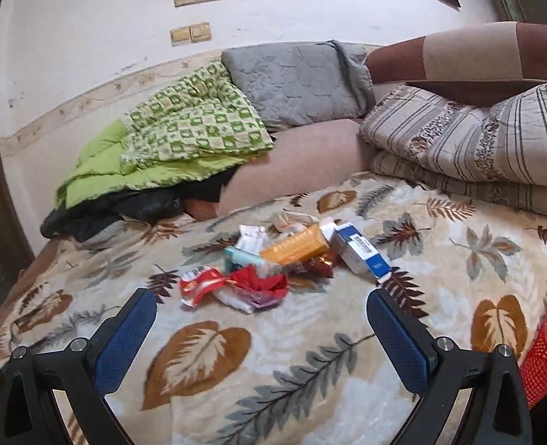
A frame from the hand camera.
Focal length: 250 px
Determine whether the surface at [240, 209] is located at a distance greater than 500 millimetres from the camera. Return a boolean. True
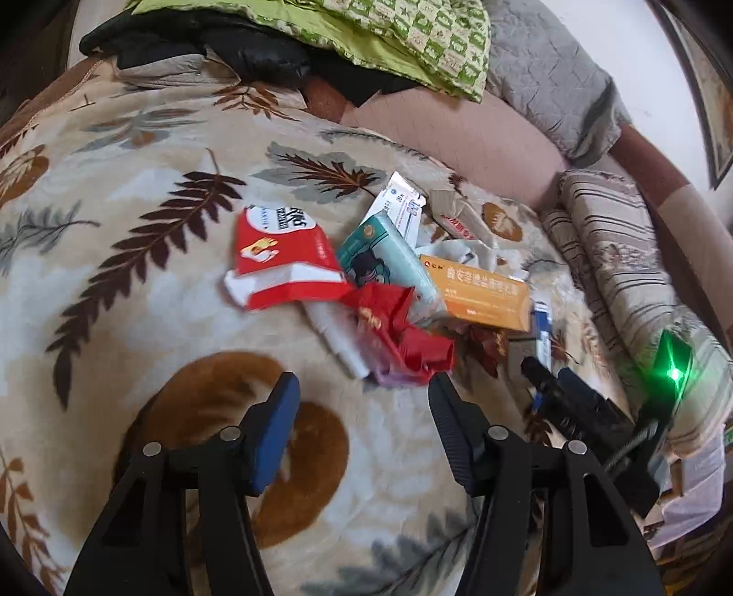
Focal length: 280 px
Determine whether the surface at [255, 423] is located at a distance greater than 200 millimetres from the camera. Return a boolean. False
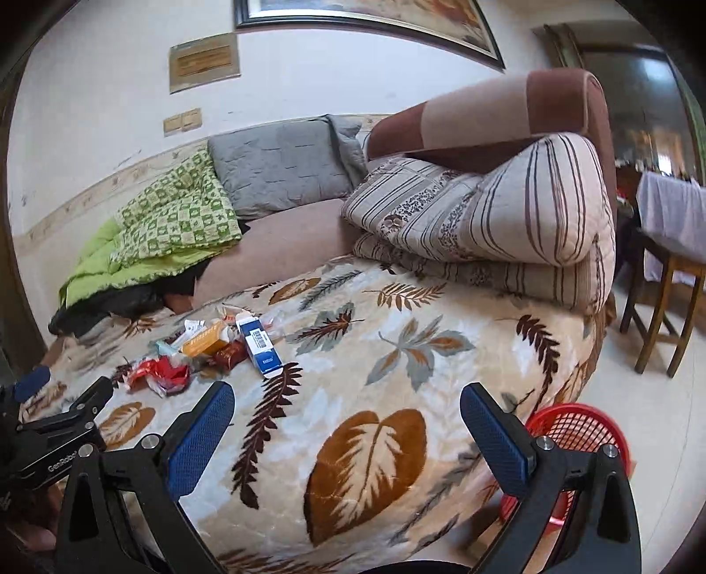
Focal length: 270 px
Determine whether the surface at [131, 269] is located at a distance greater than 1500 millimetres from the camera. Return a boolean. False
